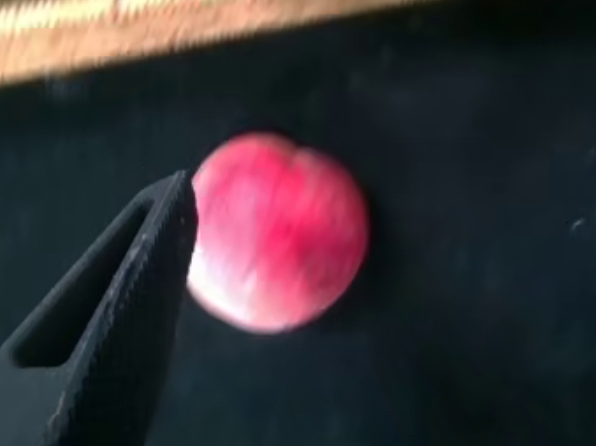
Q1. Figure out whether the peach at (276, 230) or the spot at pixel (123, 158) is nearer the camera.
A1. The peach at (276, 230).

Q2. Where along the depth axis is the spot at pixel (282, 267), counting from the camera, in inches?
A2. 7.1 inches.

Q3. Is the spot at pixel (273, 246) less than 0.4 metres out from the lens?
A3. Yes.

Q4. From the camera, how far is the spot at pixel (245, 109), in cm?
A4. 24.1 centimetres.

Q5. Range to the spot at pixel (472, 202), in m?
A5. 0.233 metres.

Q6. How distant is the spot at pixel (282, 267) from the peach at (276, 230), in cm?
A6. 1.2 centimetres.

